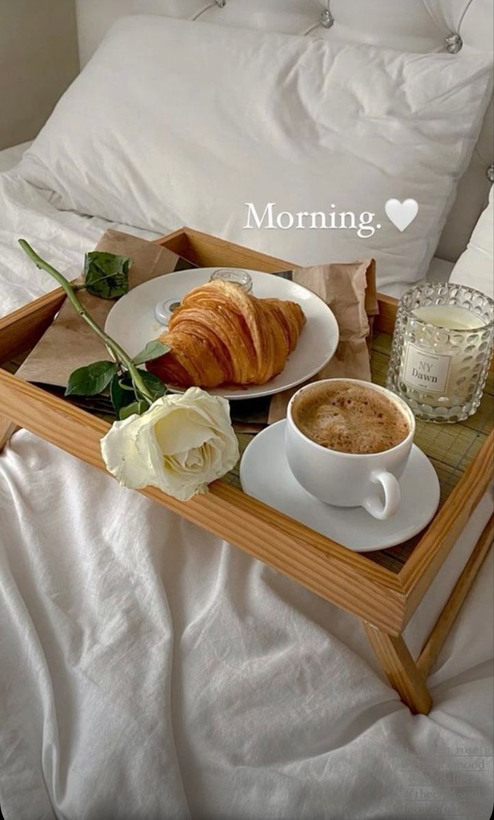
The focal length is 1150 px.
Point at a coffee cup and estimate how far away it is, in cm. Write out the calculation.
Location: (350, 467)
Endpoints: (288, 409), (399, 495)
Size in the image = sqrt((399 - 288)**2 + (495 - 409)**2) = 140 px
Actual size ~ 11.1 cm
Distance from the camera = focal length * actual size / size in the image = 1150 * 11.1 / 140 = 91.2 cm
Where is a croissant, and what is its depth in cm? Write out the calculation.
Location: (226, 337)
Endpoints: (146, 365), (304, 319)
Size in the image = sqrt((304 - 146)**2 + (365 - 319)**2) = 165 px
Actual size ~ 14.8 cm
Distance from the camera = focal length * actual size / size in the image = 1150 * 14.8 / 165 = 103.2 cm
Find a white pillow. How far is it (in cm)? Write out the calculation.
Location: (266, 138)
Endpoints: (46, 124), (469, 151)
Size in the image = sqrt((469 - 46)**2 + (151 - 124)**2) = 424 px
Actual size ~ 52.0 cm
Distance from the camera = focal length * actual size / size in the image = 1150 * 52.0 / 424 = 141.0 cm
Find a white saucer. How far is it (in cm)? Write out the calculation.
Location: (176, 285)
Endpoints: (113, 305), (336, 343)
Size in the image = sqrt((336 - 113)**2 + (343 - 305)**2) = 226 px
Actual size ~ 22.2 cm
Distance from the camera = focal length * actual size / size in the image = 1150 * 22.2 / 226 = 113.0 cm
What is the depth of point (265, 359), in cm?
103.6
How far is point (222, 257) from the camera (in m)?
1.26
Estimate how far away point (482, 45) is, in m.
1.40
